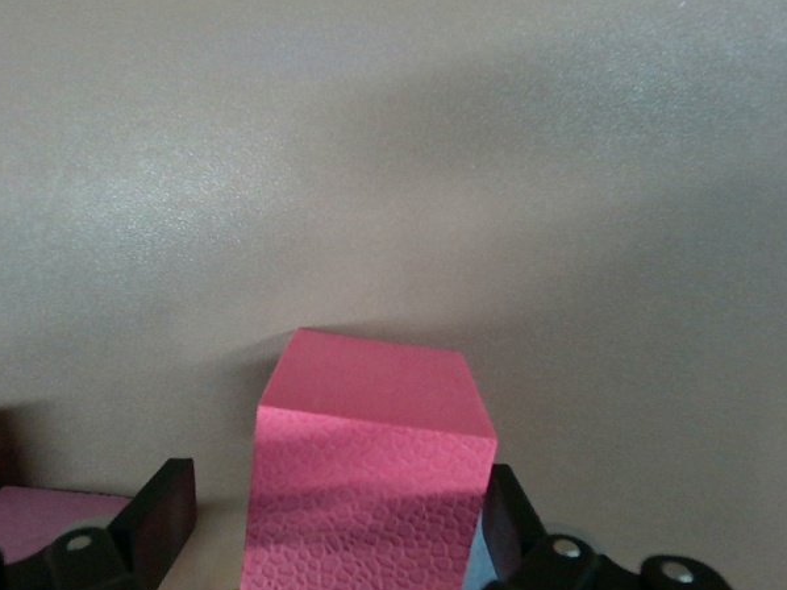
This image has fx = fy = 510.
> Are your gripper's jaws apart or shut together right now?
My jaws are apart, with a gap between them.
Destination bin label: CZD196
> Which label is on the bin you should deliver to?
The destination bin is labelled CZD196.
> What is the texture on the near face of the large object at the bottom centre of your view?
It has a bumpy, pebbled texture, a bit like leather.
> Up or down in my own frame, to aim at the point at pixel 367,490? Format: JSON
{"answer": "up"}
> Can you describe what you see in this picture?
A bright pink block stands between two black gripper jaws in front of a plain greyish-beige surface, with bits of something pink at the lower left and something blue at the lower right.
